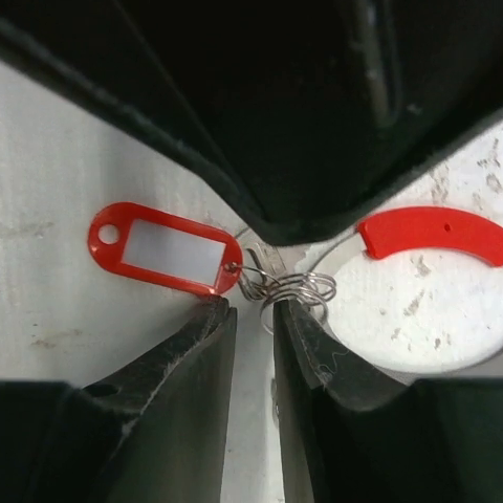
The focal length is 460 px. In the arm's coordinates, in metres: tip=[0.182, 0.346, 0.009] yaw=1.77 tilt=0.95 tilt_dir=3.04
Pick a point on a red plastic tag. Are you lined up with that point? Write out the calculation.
Red plastic tag: pixel (152, 246)
Where the gripper would land if lowered vertically: (245, 304)
Gap right in the image ≈ -0.032 m
Gap up in the image ≈ 0.020 m
Image right, in the arm's axes = (cos(yaw), sin(yaw)) = (cos(1.77), sin(1.77)) = (-0.198, 0.980)
Image up, in the arm's axes = (-sin(yaw), cos(yaw)) = (-0.980, -0.198)
Move = gap right × image right + gap up × image up = -0.032 × (-0.198, 0.980) + 0.020 × (-0.980, -0.198) = (-0.013, -0.035) m
Target = tip + move = (0.182, 0.346) + (-0.013, -0.035) = (0.169, 0.311) m
Length of the move = √((-0.013)² + (-0.035)²) = 0.037 m
Lined up (within 0.02 m)? 0.037 ≥ 0.02, so no
